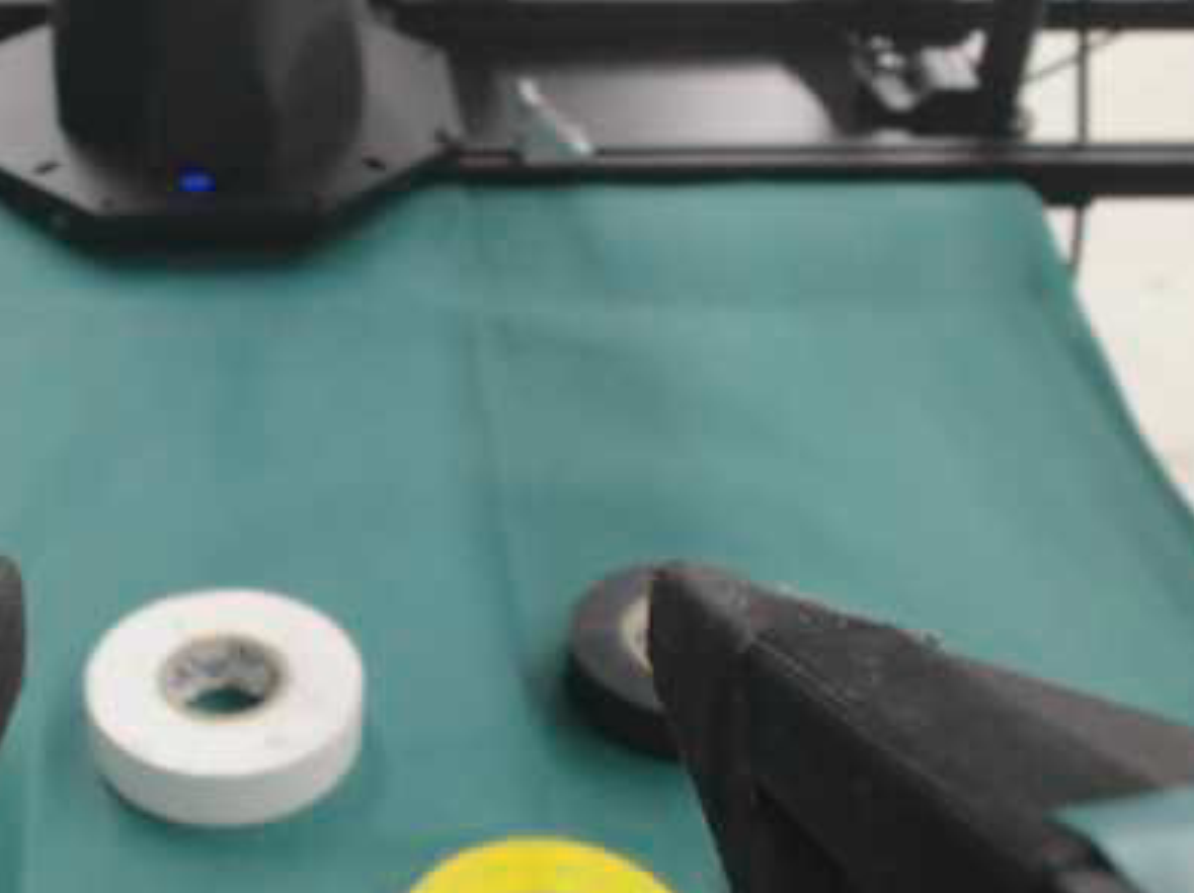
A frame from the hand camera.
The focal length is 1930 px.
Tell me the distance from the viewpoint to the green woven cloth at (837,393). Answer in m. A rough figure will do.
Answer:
0.69
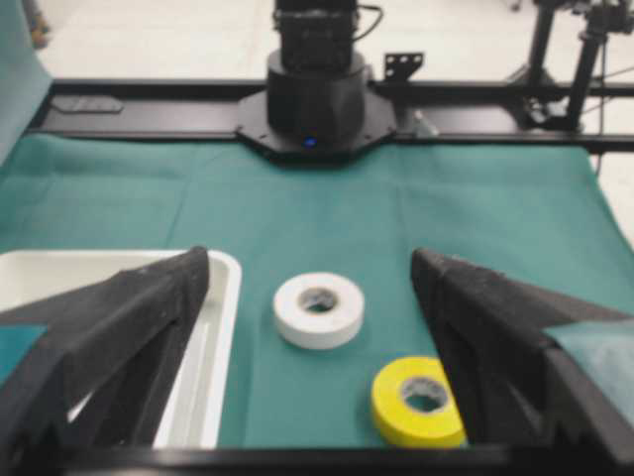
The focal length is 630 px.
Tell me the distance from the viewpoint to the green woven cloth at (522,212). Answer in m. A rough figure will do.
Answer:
0.68
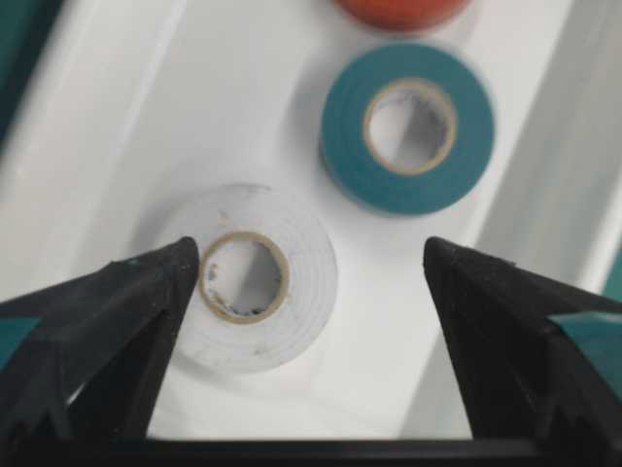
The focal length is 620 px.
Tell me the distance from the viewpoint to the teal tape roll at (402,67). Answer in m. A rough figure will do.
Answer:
0.25
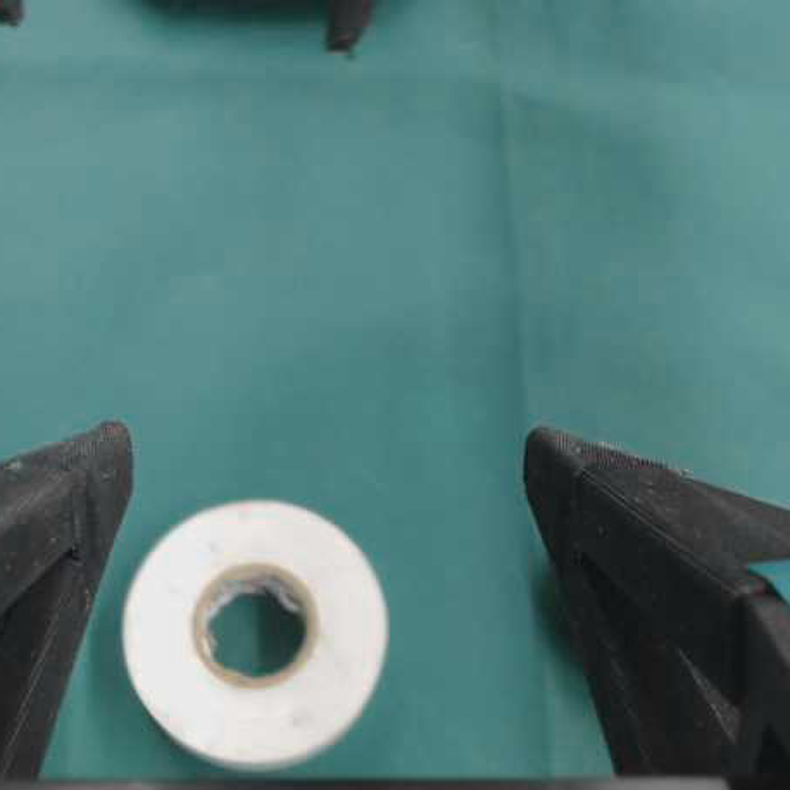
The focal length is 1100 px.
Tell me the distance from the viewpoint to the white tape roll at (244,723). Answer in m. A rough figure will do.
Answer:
0.31
